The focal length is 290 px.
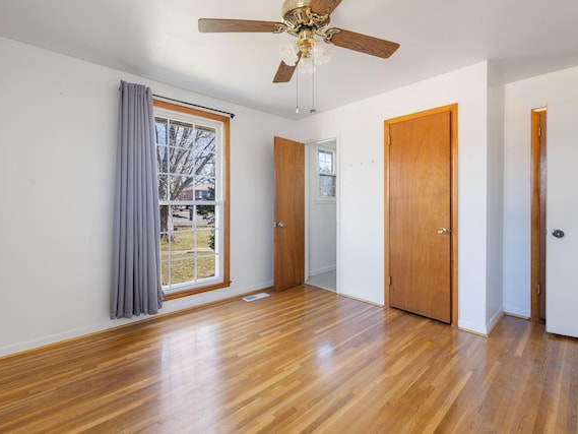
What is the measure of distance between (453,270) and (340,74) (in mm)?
2265

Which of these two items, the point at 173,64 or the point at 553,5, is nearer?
the point at 553,5

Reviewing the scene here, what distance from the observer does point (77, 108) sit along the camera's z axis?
262 centimetres

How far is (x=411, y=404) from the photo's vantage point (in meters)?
1.74

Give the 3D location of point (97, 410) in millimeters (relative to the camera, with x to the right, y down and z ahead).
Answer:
(-1147, 1152, 1704)

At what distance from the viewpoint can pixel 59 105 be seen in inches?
99.6

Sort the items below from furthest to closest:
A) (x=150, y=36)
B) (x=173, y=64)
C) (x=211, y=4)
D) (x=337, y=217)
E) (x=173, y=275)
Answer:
(x=337, y=217) → (x=173, y=275) → (x=173, y=64) → (x=150, y=36) → (x=211, y=4)

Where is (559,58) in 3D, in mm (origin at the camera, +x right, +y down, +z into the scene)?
(2409, -1414, 2565)

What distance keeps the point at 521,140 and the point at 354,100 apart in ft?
6.10

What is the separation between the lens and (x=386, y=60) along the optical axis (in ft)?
8.53

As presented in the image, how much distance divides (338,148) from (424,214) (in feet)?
4.74

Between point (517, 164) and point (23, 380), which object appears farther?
point (517, 164)

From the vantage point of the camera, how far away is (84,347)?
2.47 meters

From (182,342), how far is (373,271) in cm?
227

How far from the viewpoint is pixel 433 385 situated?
1910 millimetres

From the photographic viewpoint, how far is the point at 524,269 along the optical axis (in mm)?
3061

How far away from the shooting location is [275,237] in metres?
4.01

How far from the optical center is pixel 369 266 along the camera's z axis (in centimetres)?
360

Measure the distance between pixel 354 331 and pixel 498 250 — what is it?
1.75 metres

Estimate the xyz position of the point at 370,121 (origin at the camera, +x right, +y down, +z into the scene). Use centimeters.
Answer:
(100, -118, 353)

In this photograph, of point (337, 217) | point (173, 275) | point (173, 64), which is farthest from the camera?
point (337, 217)

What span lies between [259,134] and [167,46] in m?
1.81

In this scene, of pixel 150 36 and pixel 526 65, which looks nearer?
pixel 150 36
